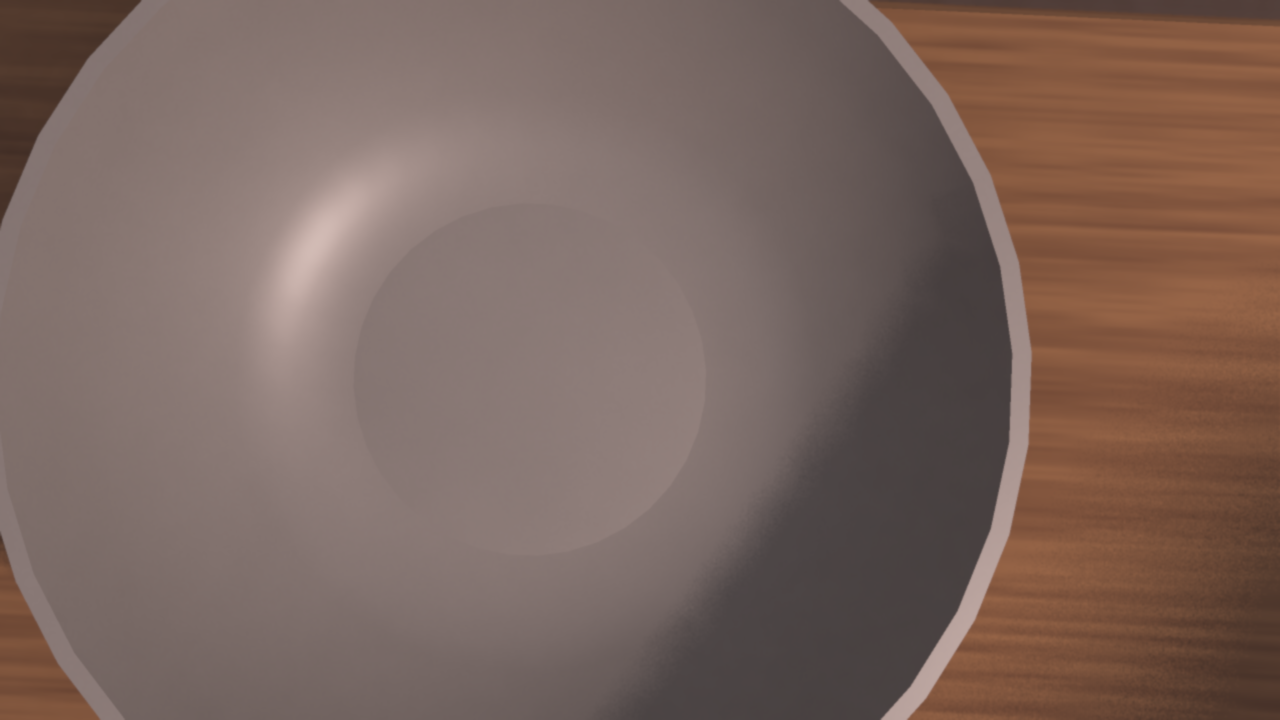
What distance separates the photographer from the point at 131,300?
224mm

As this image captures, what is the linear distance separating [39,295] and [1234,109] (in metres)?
0.222

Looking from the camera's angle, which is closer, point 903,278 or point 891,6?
point 903,278

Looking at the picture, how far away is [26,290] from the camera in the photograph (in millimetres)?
205

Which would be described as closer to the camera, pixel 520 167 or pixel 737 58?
pixel 737 58

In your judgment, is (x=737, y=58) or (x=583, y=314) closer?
(x=737, y=58)

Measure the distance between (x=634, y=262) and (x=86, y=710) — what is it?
0.138m

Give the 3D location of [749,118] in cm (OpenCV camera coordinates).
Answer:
(2.0, -4.4, 23.3)

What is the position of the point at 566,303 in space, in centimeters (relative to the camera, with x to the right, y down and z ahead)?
(-1.4, -1.1, 24.9)

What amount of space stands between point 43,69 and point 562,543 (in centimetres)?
13.8

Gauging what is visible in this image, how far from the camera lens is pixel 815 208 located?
0.766 ft

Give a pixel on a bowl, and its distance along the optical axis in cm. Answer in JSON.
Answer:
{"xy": [507, 364], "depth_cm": 24.8}

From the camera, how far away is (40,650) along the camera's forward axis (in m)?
0.251

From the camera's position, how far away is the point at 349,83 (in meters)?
0.233

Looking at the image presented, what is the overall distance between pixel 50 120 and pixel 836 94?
0.127m

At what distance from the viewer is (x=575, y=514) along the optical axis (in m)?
0.248

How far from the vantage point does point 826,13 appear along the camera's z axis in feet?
0.679

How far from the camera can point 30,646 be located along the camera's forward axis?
0.251 metres
